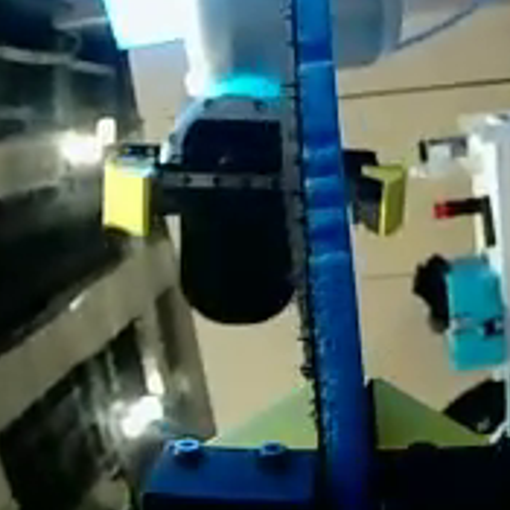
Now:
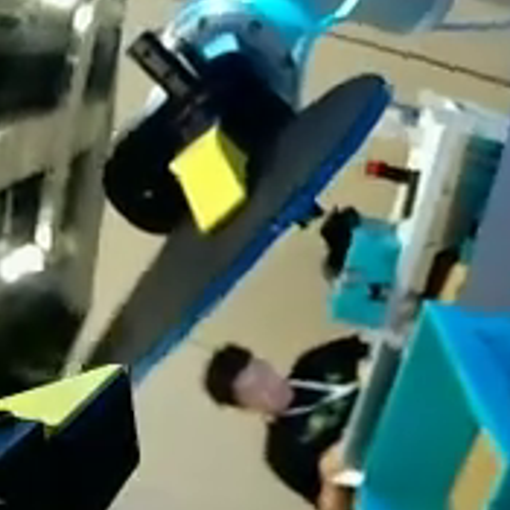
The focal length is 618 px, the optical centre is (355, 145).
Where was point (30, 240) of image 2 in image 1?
[143, 392]
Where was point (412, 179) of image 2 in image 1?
[483, 205]
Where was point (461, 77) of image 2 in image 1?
[494, 88]
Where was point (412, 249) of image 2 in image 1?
[509, 272]
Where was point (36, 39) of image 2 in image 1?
[79, 200]
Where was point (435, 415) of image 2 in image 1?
out of view
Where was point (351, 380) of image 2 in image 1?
[500, 421]
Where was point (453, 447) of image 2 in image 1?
out of view
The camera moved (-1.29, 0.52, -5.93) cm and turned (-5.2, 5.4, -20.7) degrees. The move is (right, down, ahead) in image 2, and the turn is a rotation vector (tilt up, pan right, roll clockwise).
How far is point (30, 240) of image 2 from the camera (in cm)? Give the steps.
In image 1: (143, 392)
Lens distortion: too large to triangulate
Depth by eye ≈ 533.8 cm
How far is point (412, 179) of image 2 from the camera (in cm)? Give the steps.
In image 1: (483, 205)
Lens distortion: small
Without the rotation = (483, 205) rotated by (5.2, -5.4, 20.7) degrees = (405, 180)
Parallax in x = 405 − 412 = -7 px, too small to triangulate
Depth by eye ≈ 199.8 cm
